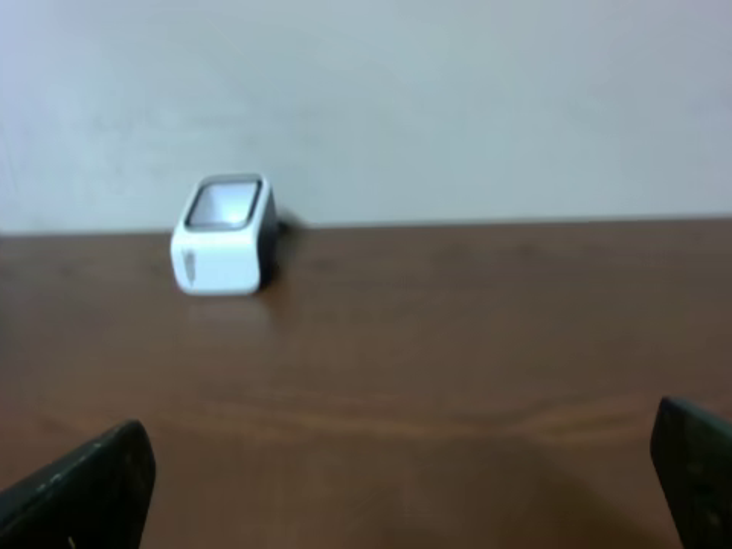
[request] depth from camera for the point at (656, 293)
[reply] about 441 millimeters
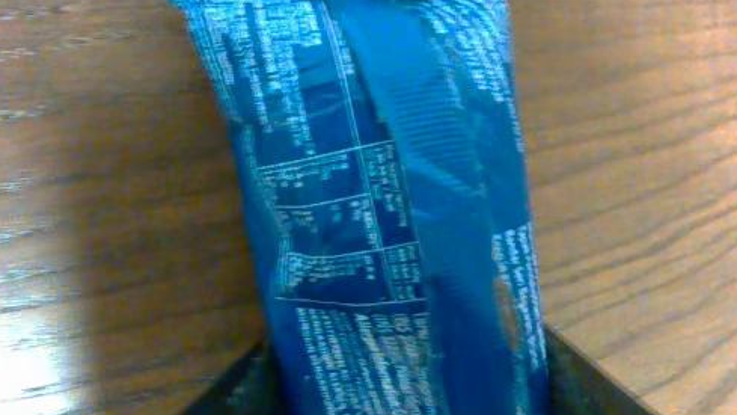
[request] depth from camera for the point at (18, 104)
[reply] about 82 millimeters
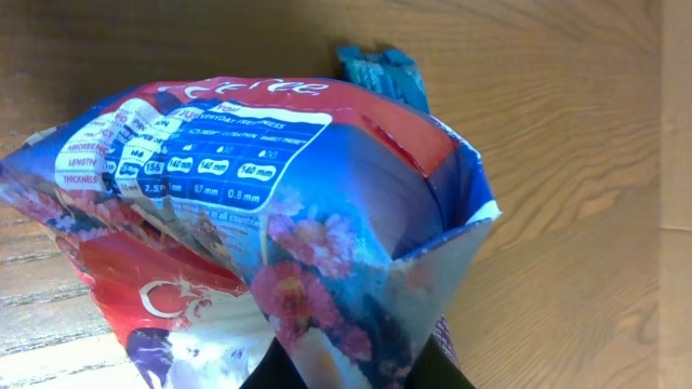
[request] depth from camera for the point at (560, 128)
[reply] about 366 millimeters
